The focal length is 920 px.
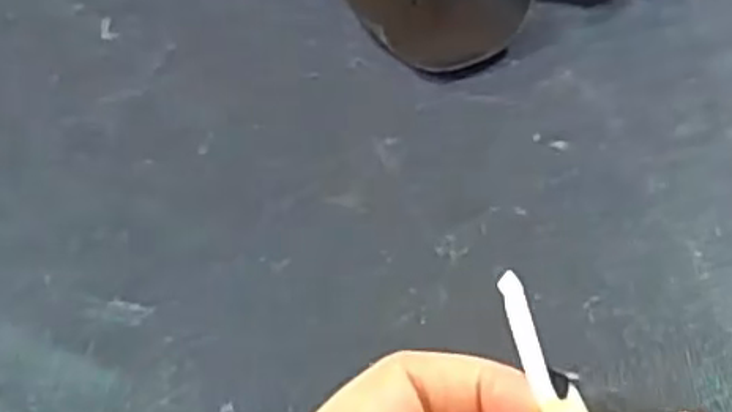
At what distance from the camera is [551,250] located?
1.496 feet

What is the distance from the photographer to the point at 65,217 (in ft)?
1.67

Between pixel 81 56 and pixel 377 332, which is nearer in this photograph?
pixel 377 332

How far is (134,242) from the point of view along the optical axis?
492mm

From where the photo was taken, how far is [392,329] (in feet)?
1.43

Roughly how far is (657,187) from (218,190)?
0.24m

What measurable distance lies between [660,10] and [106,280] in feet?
1.21

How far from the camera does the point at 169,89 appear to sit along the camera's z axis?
572mm

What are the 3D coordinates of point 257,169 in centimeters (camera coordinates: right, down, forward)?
(-5.9, -2.1, 51.8)

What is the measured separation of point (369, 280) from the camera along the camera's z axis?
0.46m

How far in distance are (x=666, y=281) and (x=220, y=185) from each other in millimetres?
243

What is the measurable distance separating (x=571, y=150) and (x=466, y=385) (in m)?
0.32

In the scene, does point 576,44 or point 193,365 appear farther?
point 576,44

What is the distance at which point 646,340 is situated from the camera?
0.41 meters

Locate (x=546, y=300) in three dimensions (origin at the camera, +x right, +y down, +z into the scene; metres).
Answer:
(0.086, 0.045, 0.434)

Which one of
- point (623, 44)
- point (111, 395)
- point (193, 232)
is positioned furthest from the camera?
point (623, 44)

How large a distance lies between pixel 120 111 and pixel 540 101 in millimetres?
251

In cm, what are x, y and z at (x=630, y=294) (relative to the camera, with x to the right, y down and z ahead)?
(12.7, 4.2, 43.3)

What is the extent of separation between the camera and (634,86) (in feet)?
1.71

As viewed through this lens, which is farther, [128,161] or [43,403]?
[128,161]

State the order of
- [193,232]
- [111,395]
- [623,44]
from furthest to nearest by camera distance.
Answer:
[623,44], [193,232], [111,395]

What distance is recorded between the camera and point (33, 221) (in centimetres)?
51.1

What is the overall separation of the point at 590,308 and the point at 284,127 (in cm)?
21.1
